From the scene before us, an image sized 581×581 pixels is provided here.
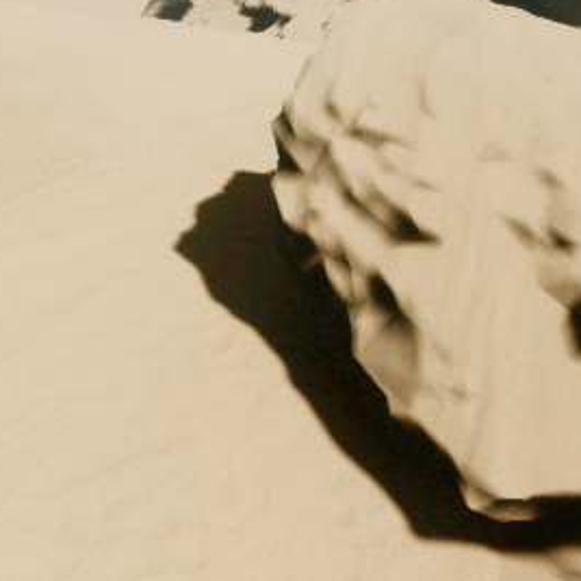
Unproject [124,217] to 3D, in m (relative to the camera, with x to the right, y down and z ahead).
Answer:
(-2.48, -1.18, 10.88)

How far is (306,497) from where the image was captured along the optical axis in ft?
23.7

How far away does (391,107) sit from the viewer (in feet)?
23.9

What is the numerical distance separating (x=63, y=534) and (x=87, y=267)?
156 inches

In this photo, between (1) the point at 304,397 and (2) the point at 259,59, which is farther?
(2) the point at 259,59

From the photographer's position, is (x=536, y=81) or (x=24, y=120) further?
(x=24, y=120)

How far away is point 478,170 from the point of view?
6856 millimetres

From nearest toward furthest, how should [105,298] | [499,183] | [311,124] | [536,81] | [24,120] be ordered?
[499,183] → [536,81] → [311,124] → [105,298] → [24,120]

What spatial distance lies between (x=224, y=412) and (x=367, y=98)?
146 inches

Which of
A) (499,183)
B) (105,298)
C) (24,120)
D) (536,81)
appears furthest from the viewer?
(24,120)

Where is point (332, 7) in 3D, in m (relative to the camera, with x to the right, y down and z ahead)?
(2.97, -20.39, 47.11)

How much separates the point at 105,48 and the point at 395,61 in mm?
14310

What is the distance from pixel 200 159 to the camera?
43.4 ft

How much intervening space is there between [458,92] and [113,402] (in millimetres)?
4842

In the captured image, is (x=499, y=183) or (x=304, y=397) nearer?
(x=499, y=183)

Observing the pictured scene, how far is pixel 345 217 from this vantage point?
302 inches

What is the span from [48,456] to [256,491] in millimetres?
1936

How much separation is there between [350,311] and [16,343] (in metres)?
3.64

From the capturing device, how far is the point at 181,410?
789cm

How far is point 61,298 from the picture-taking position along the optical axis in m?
9.00

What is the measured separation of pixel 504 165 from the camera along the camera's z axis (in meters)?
6.77

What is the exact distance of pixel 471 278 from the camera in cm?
671

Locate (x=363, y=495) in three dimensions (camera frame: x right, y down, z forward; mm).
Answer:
(756, 1930, 7378)
